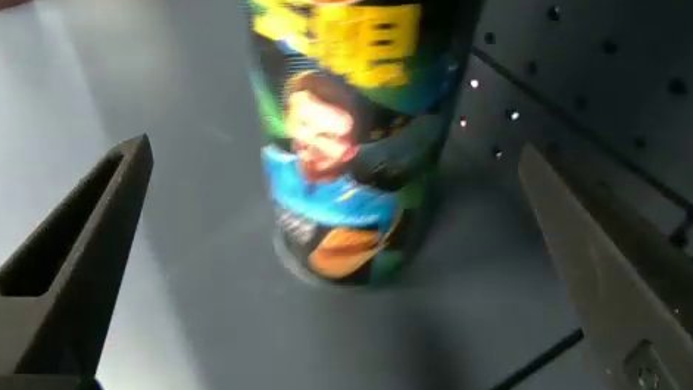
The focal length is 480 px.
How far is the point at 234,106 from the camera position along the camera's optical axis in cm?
31.4

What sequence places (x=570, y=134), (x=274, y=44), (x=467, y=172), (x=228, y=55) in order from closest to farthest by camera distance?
(x=274, y=44), (x=570, y=134), (x=467, y=172), (x=228, y=55)

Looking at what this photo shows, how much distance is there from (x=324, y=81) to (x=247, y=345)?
0.434ft

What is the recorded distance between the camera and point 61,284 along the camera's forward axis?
0.242ft

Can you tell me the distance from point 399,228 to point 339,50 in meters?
0.09

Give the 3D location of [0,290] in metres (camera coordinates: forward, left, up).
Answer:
(0.072, 0.054, -0.015)

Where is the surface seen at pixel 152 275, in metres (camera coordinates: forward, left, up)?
(0.234, 0.096, -0.040)

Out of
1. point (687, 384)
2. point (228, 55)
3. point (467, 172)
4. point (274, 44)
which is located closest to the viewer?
point (687, 384)

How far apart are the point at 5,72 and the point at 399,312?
1.065ft

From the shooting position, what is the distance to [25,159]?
10.91 inches

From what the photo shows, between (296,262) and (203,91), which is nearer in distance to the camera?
(296,262)

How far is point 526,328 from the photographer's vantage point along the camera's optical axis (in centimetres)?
23.1

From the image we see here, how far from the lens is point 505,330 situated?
0.755ft

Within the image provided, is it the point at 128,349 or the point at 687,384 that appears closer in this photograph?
the point at 687,384

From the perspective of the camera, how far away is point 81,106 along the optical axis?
309mm

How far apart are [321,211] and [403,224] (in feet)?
0.12

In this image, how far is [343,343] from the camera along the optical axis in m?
0.22

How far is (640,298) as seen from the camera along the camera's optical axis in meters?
0.08

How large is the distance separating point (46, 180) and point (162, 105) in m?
0.09

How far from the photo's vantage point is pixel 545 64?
20.4 centimetres

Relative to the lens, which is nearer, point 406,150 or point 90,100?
point 406,150

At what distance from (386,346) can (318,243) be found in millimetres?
59

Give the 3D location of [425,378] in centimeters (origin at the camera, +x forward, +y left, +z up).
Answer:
(21.5, -3.3, -7.8)
